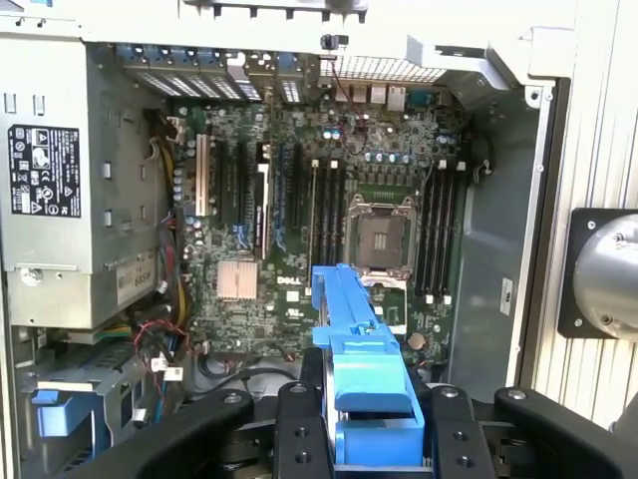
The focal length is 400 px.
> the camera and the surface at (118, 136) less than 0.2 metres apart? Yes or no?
No.
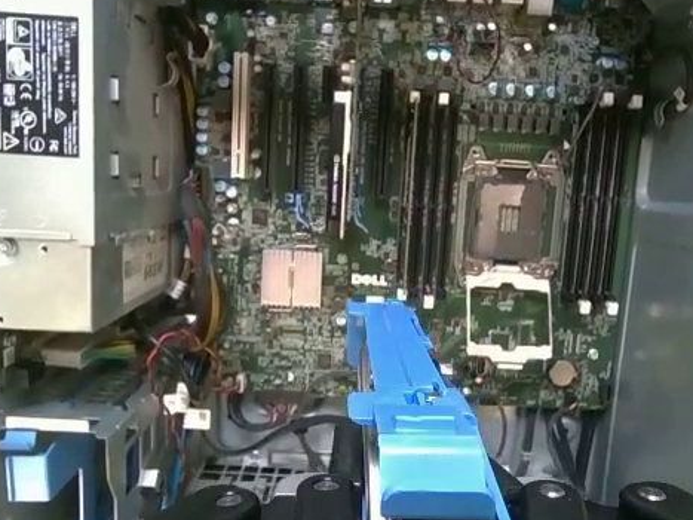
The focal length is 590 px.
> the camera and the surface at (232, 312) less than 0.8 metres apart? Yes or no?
Yes.
